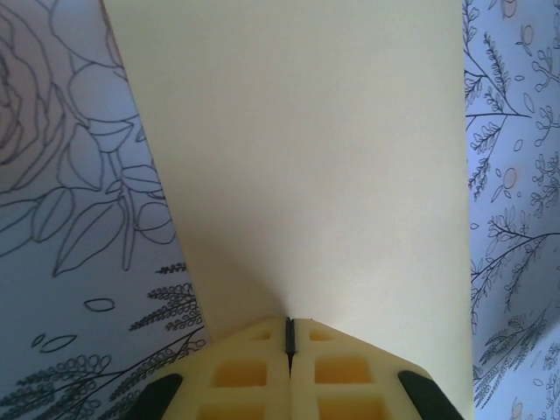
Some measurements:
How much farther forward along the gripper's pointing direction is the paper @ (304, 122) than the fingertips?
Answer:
The paper @ (304, 122): 0.02 m.
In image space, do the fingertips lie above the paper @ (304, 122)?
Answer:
No.
